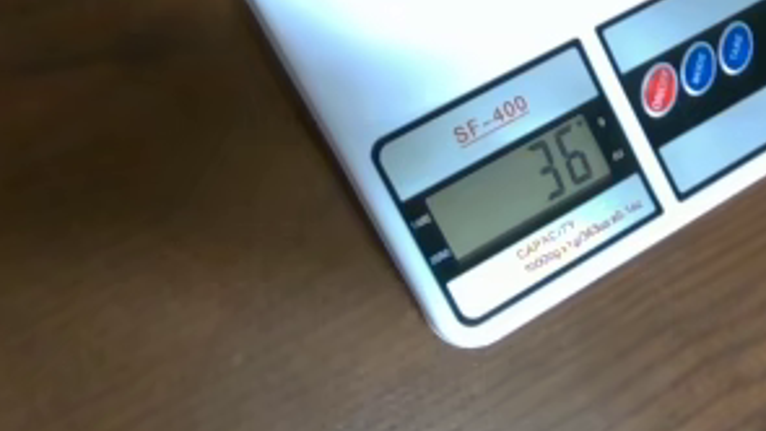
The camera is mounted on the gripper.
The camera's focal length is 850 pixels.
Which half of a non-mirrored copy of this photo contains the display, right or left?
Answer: right
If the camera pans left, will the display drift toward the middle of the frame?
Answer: no
